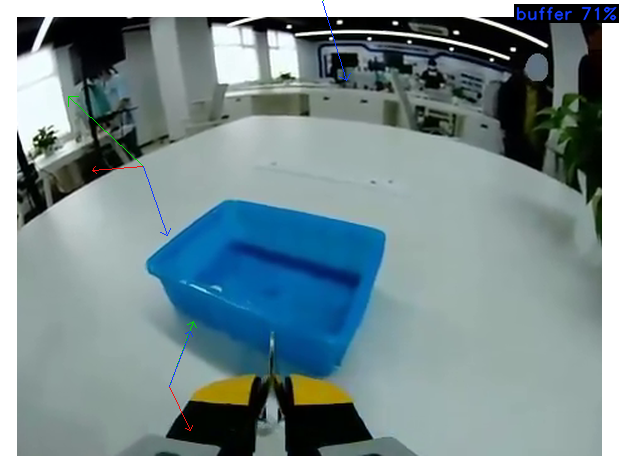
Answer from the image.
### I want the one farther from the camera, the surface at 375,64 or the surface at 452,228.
The surface at 375,64.

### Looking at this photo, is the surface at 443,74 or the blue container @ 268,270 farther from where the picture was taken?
The surface at 443,74.

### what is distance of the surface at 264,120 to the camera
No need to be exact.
979 mm.

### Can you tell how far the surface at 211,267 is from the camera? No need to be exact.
254 mm.

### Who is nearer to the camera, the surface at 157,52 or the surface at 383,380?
The surface at 383,380.

